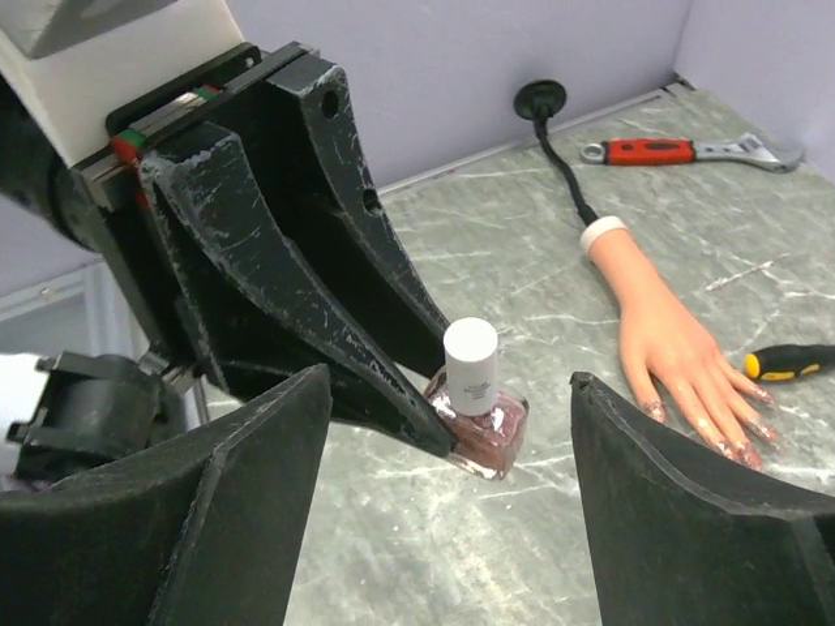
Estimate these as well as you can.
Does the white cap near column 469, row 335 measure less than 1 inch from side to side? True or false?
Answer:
true
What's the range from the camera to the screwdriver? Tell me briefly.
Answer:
Looks like 18.9 inches.
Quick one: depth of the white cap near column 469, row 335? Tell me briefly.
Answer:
6.4 inches from the camera.
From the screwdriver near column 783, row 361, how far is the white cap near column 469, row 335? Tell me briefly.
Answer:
Straight line: 16.4 inches.
